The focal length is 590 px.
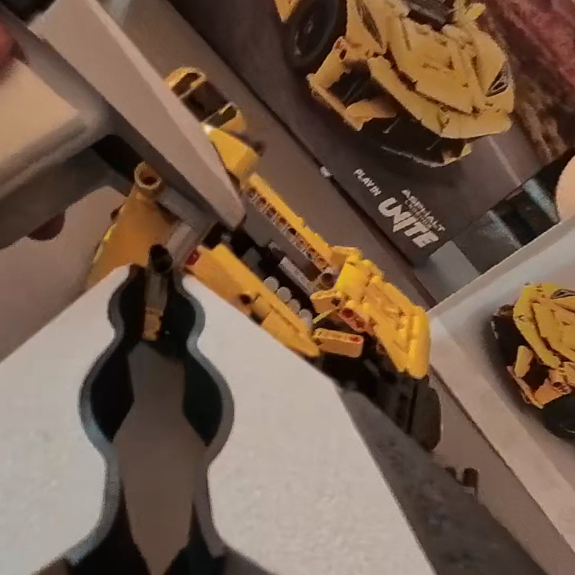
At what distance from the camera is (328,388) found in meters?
0.099

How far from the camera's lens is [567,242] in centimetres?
44.9

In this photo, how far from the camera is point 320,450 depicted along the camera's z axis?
0.085 m

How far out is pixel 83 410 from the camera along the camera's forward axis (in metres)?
0.086

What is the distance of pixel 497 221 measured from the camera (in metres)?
0.859
